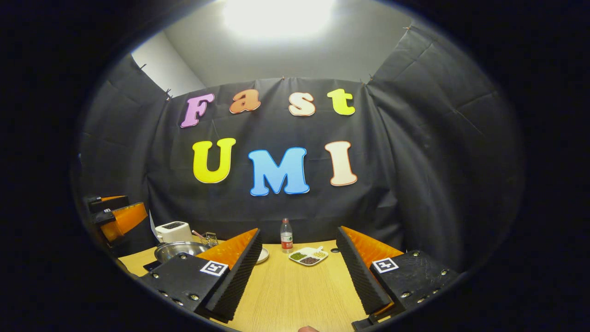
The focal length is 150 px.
Question: What distance is the spot at column 250, row 125 from the camera at? Use mm. Roughly is fine.
Answer: 889

Question: What distance is the spot at column 196, row 100 from the camera at? Use mm. Roughly is fine.
Answer: 887

Question: Depth to the spot at column 295, row 104, please. Use mm. Roughly is fine.
Answer: 927

Question: Please compute the straight-line distance between the spot at column 183, row 137 and the spot at column 270, row 222. Use mm. Roughly is fine.
Answer: 924

Question: How far is the spot at column 295, row 104 to the spot at column 350, row 144? Use mm. Roughly is fine.
Answer: 477

Question: camera to the spot at column 183, row 137 distance pls
Use mm. Roughly is fine.
Answer: 833

Question: Tell me how far into the scene the spot at column 270, row 222 sits, measured from the camera. Use mm. Roughly is fine.
Answer: 791

